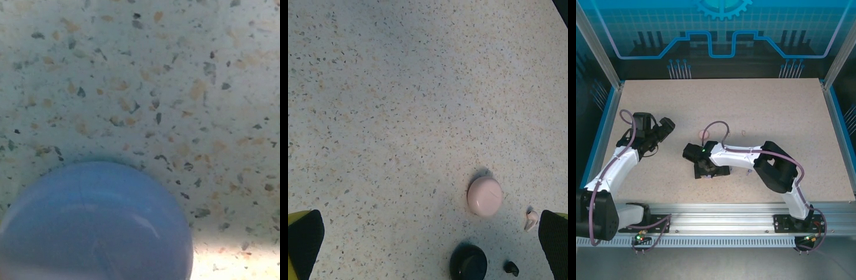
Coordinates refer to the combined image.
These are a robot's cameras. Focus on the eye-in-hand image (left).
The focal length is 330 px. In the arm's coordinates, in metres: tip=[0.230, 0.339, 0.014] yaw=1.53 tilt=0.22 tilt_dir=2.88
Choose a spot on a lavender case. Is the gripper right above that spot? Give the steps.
Lavender case: at (93, 238)
Spot straight below the gripper: (174, 237)
Offset right in the image ≈ -0.020 m
Offset up in the image ≈ 0.009 m
Image right, in the arm's axes = (cos(yaw), sin(yaw)) = (cos(1.53), sin(1.53)) = (0.041, 0.999)
Image up, in the arm's axes = (-sin(yaw), cos(yaw)) = (-0.999, 0.041)
Move = offset right · image right + offset up · image up = -0.020 · (0.041, 0.999) + 0.009 · (-0.999, 0.041) = (-0.010, -0.020) m
New position = tip + move = (0.230, 0.339) + (-0.010, -0.020) = (0.220, 0.319) m
Length of the move = √((-0.010)² + (-0.020)²) = 0.022 m
Lined up (within 0.02 m)? 0.022 ≥ 0.02, so no
